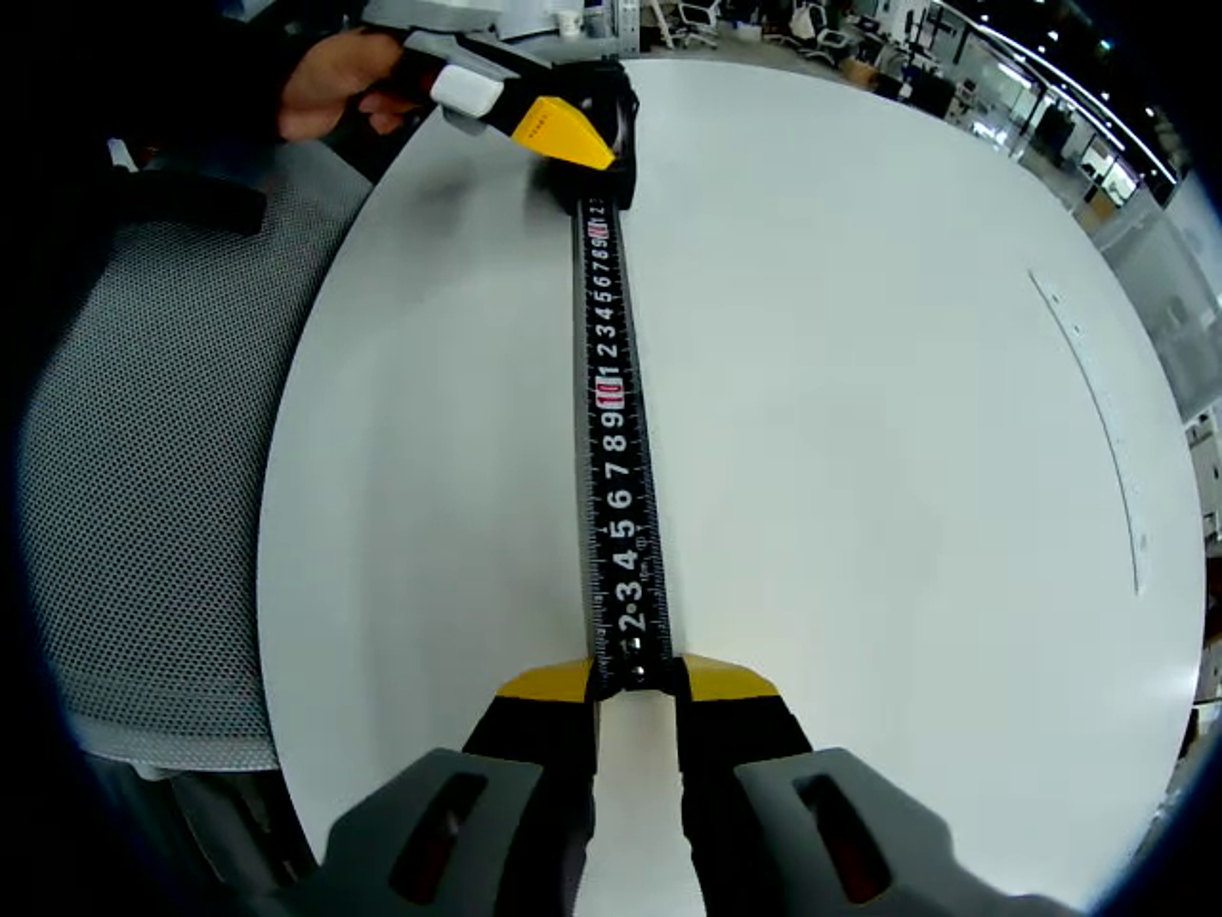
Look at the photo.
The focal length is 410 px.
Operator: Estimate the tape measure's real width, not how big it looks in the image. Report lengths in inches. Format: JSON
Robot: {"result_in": 0.8}
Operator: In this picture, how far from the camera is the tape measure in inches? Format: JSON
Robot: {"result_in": 4.8}
